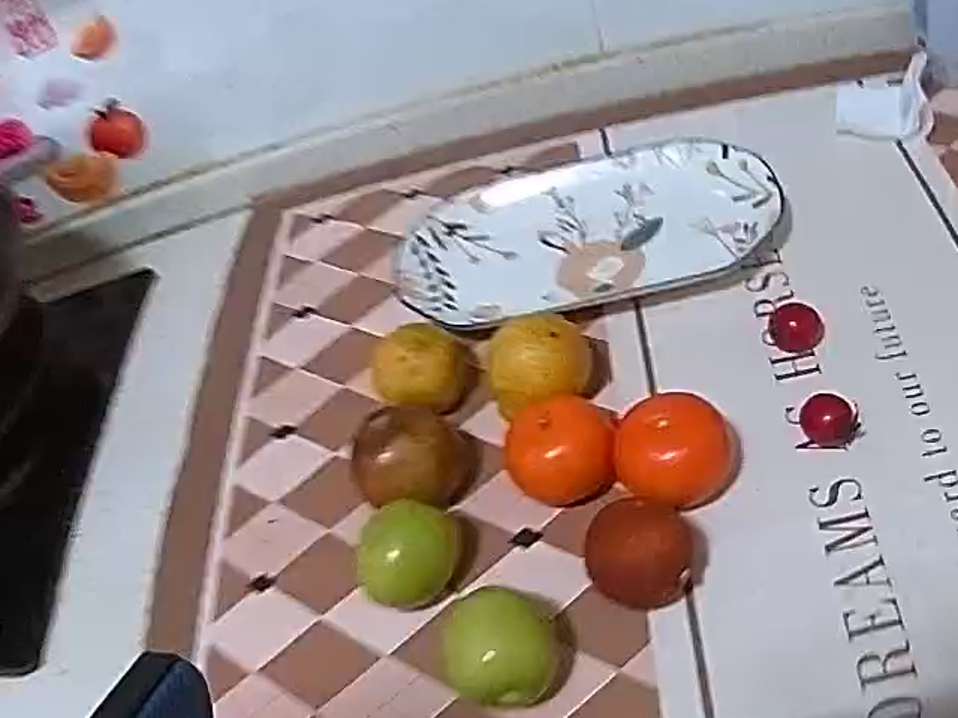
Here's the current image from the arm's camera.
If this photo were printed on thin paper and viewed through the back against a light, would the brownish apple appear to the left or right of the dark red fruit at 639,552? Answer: Right.
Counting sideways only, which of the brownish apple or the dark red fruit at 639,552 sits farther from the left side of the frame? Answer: The dark red fruit.
